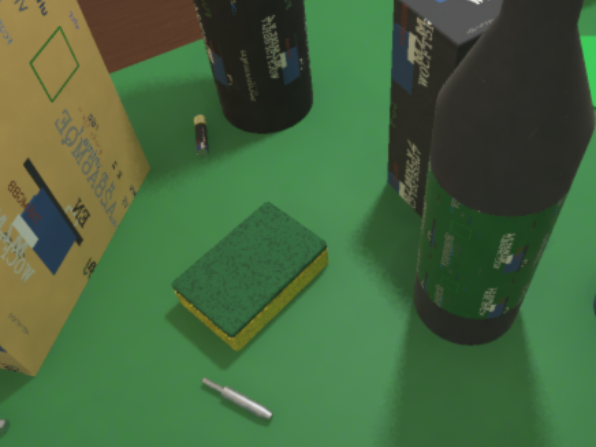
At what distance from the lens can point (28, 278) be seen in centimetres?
41.2

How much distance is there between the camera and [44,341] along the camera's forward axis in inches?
17.35

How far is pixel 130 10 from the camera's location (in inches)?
71.86

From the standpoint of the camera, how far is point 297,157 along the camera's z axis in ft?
1.768

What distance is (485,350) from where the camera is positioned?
414 mm

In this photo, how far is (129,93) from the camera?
0.610 meters

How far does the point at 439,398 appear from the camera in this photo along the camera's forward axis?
15.67 inches

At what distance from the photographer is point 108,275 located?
48.3 centimetres
